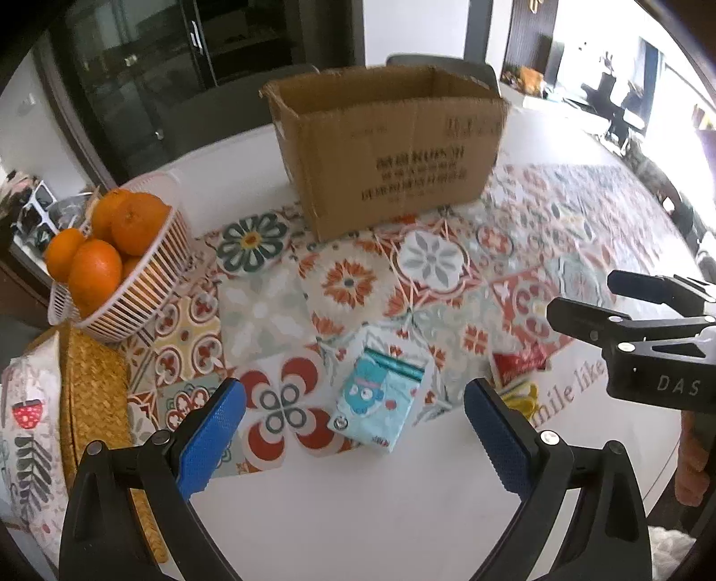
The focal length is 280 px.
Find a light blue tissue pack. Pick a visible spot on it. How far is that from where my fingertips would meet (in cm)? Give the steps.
Where the fingertips would meet: at (354, 375), depth ≈ 13.1 cm
Light blue tissue pack: at (379, 392), depth ≈ 19.7 cm
Ahead = object depth - fingertip depth = 19.7 - 13.1 = 6.6 cm
Right of the fingertips ≈ 1.8 cm
Down from the fingertips ≈ 3.1 cm
Straight-line distance = √(ahead² + right² + down²) = √(6.6² + 1.8² + 3.1²) = 7.5 cm
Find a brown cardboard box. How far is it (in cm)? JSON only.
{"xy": [381, 144], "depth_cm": 20.9}
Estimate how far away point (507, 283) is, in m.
0.268
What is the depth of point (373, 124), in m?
0.189
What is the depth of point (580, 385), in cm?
20.8
